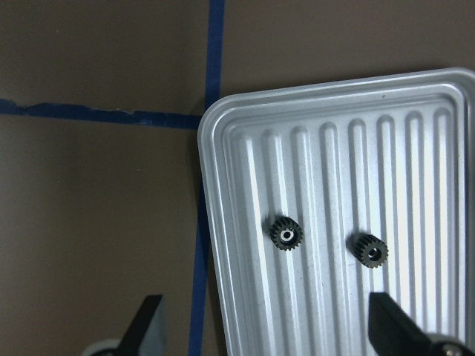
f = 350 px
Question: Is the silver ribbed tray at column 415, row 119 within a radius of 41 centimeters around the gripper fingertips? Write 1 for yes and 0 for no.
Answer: 1

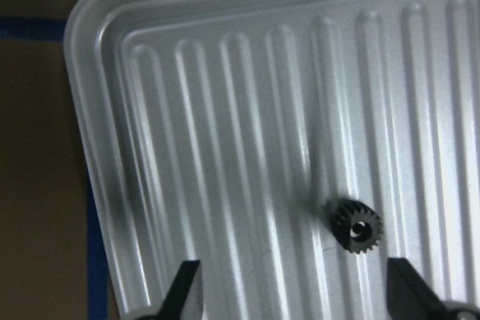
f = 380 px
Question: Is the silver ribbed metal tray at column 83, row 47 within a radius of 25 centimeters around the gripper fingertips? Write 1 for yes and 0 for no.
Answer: 1

